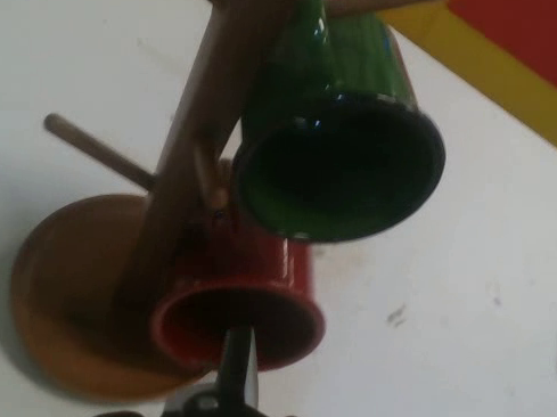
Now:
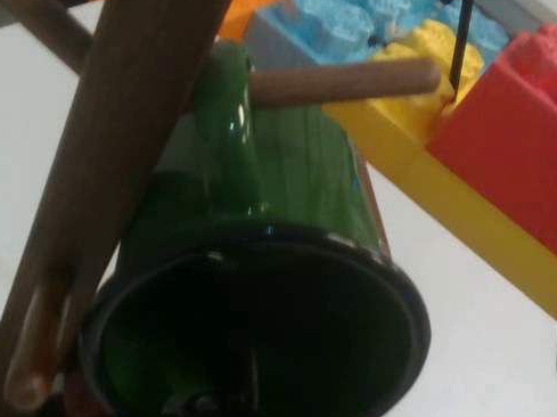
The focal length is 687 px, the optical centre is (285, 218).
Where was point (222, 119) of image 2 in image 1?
[310, 28]
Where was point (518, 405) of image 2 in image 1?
[526, 225]
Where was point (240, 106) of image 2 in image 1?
[320, 19]
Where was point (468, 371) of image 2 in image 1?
[484, 201]
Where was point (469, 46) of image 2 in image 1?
out of view
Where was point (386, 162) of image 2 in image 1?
[408, 22]
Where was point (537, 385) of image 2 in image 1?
[542, 209]
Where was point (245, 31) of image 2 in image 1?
out of view
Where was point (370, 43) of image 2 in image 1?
out of view
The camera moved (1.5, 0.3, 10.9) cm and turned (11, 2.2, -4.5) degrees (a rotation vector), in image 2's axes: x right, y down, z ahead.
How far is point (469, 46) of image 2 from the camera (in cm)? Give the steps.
Same point in image 1: out of view, so can't triangulate
Depth by eye: about 117.4 cm
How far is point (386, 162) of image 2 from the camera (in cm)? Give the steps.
Same point in image 1: (408, 22)
Lens distortion: small
With the camera's turn undone = (408, 22) rotated by (-11, -2.2, 4.5) degrees = (387, 168)
Shift in y = 168 - 162 = 6 px, too small to triangulate
Depth by eye: about 100.1 cm
